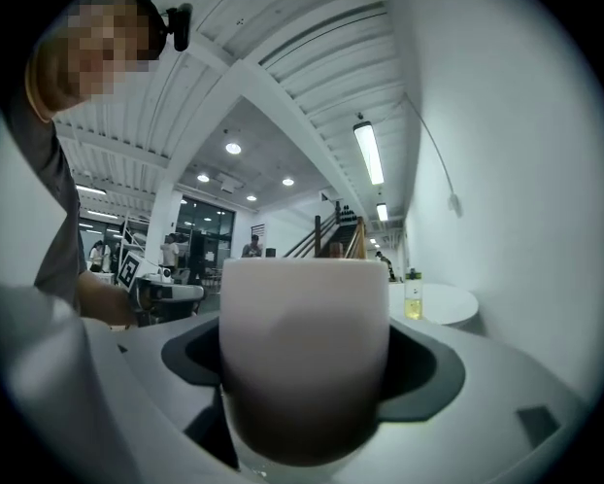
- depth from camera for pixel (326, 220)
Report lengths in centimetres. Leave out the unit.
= 562.6
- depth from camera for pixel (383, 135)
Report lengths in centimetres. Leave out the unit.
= 153.7
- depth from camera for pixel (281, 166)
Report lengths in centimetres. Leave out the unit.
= 604.4
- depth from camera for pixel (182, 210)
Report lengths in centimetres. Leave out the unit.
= 623.2
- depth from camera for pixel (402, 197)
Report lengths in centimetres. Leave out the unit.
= 315.6
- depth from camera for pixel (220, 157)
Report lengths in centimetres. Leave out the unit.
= 521.2
